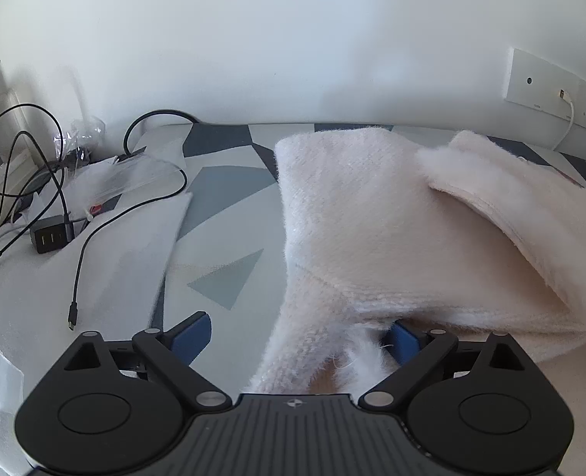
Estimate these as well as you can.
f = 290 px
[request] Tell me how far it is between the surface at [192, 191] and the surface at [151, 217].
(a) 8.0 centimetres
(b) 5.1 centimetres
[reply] b
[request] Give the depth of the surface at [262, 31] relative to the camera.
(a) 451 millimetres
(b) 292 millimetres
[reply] b
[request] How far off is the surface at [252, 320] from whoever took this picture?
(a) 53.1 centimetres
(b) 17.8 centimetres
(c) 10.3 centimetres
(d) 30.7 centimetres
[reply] b
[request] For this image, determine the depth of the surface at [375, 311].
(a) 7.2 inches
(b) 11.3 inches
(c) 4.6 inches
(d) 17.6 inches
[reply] c
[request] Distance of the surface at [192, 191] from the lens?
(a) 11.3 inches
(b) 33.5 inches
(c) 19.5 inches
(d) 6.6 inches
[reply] a
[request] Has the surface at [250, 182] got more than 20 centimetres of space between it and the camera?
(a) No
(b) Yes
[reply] b
